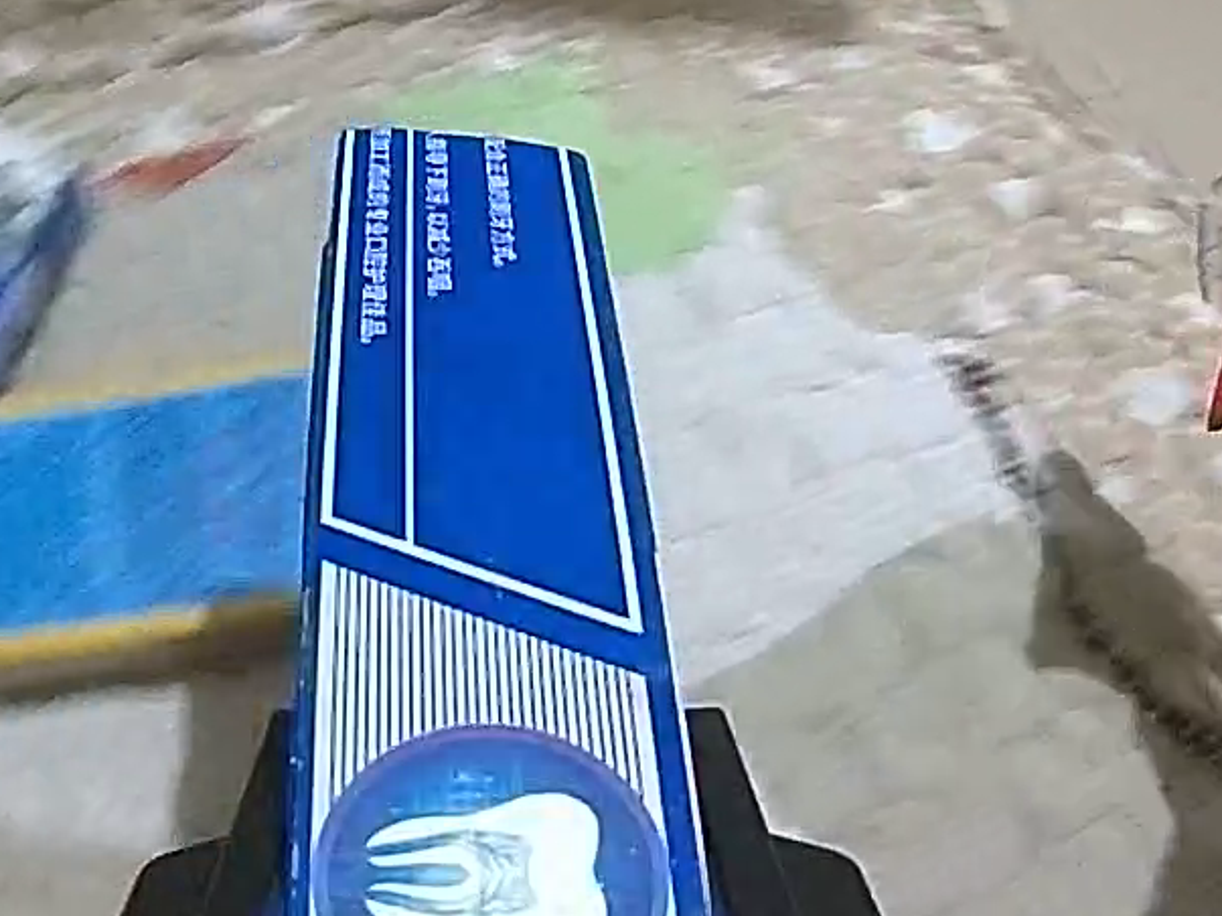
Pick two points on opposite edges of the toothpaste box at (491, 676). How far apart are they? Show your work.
True size ≈ 3.1 cm
Edge pixels: (302, 670), (671, 682)
Size in the image = √((671 − 302)² + (682 − 670)²) = 369 px
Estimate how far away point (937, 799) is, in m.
0.219
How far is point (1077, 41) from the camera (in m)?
1.091
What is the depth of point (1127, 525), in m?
0.256
